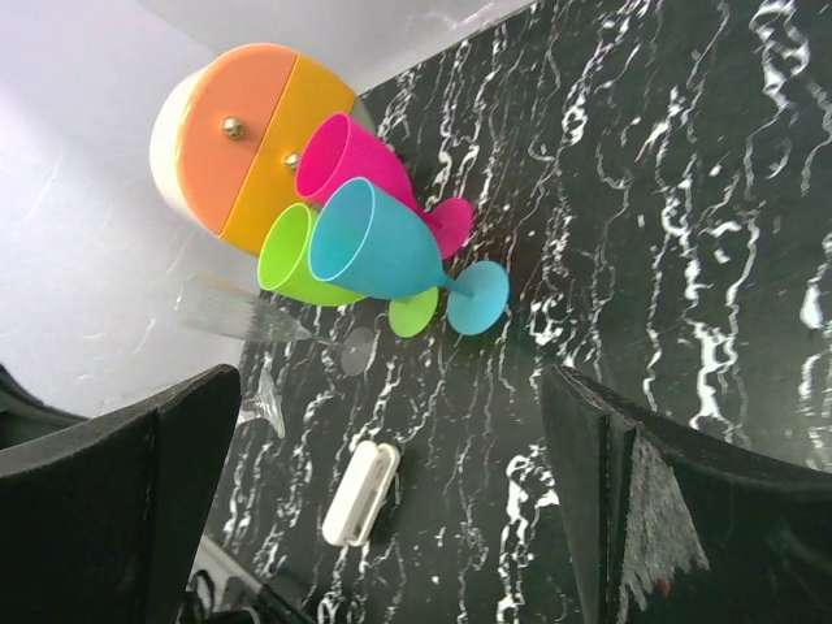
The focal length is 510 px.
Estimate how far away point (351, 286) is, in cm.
38.8
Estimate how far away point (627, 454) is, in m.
0.09
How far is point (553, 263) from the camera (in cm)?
44.2
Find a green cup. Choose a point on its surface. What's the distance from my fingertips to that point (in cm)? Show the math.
Where the fingertips would meet: at (389, 374), depth ≈ 14.9 cm
Green cup: at (313, 291), depth ≈ 45.6 cm
Ahead = object depth - fingertip depth = 45.6 - 14.9 = 30.7 cm
Right of the fingertips ≈ -8.4 cm
Down from the fingertips ≈ -3.9 cm
Distance = √(ahead² + right² + down²) = √(30.7² + (-8.4)² + (-3.9)²) = 32.1 cm
